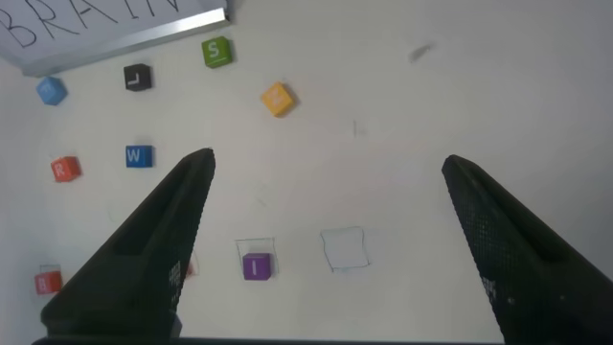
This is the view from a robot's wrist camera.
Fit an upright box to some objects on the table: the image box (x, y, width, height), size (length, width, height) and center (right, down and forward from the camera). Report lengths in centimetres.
- purple letter cube: [242, 253, 29, 28]; [3.1, 2.9, 1.7]; [-5.9, 11.3, 37.9] cm
- black letter cube: [124, 63, 28, 28]; [3.3, 2.9, 1.7]; [-22.0, -12.4, 40.9] cm
- blue letter cube: [125, 146, 28, 22]; [3.3, 2.6, 1.7]; [-22.2, -2.1, 41.3] cm

